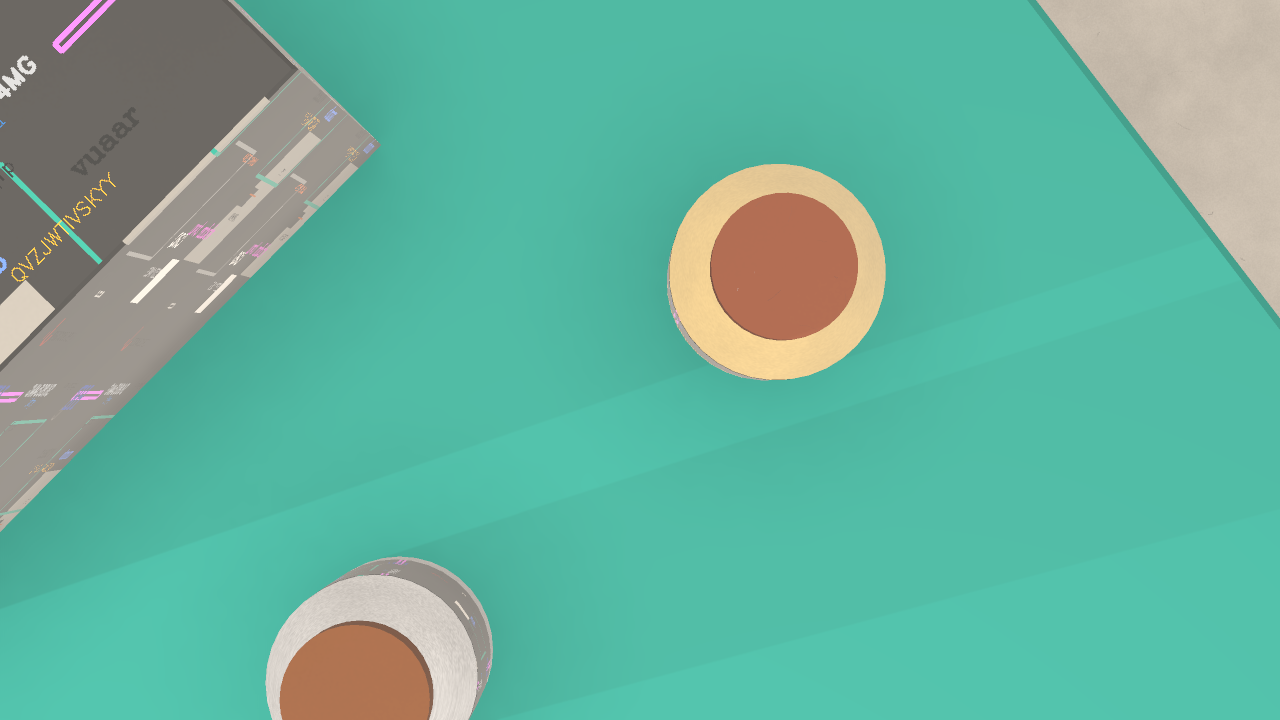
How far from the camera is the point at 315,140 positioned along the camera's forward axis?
72.5cm

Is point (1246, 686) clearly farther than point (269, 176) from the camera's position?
Yes

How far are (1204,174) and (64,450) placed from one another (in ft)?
3.216

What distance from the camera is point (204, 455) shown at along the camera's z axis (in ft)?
2.718

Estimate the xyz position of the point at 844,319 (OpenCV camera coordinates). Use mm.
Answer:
(43, -9, 734)

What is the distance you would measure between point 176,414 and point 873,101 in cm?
18.1

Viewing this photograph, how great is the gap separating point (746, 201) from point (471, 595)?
0.139 meters

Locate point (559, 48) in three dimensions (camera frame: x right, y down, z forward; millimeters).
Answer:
(-19, -74, 829)

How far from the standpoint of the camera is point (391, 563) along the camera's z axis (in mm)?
795

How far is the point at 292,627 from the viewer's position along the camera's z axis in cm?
73.1

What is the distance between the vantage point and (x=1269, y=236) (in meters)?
1.687

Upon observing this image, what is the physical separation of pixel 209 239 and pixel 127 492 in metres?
0.132

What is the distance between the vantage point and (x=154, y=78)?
627mm

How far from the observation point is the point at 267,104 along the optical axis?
63.1 cm

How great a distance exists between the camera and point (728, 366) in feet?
2.450

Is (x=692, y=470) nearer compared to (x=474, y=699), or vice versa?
(x=474, y=699)
